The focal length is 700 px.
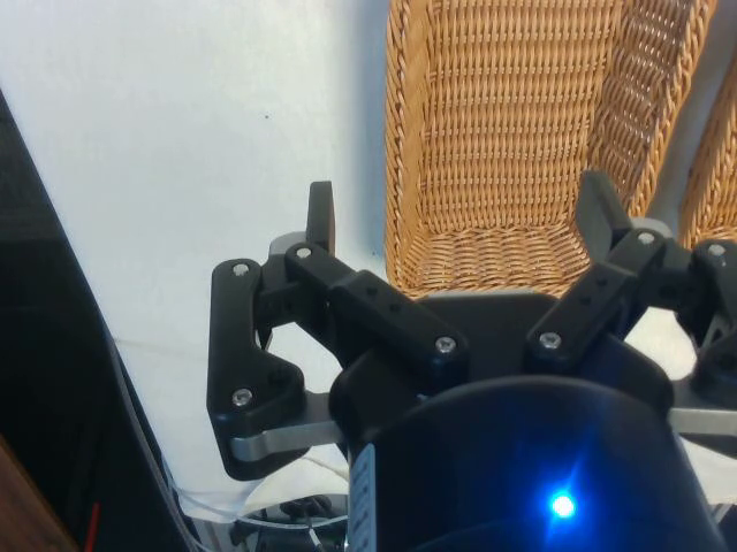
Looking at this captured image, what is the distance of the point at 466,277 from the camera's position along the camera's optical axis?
0.595m

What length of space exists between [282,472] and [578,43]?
616 millimetres

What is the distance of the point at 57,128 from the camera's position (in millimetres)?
529

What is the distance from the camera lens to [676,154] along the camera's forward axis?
0.574 metres

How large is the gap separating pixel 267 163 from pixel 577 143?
24.5 cm

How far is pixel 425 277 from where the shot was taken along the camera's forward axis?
593 mm

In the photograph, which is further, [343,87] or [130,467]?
[130,467]

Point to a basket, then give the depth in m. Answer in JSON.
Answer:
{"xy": [507, 138], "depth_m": 0.545}

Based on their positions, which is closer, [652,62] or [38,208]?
[652,62]

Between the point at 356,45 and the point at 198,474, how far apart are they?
60.6 centimetres

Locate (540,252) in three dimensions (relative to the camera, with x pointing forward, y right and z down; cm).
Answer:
(60.8, 14.7, -3.1)

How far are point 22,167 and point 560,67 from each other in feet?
4.139

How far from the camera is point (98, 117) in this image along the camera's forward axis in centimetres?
52.4

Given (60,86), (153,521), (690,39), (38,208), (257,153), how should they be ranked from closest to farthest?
(690,39) < (60,86) < (257,153) < (153,521) < (38,208)

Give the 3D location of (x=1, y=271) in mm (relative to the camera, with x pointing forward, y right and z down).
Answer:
(1539, -804, -36)

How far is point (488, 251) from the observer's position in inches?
23.91

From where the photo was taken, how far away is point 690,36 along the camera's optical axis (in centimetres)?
43.7

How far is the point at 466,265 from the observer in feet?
1.970
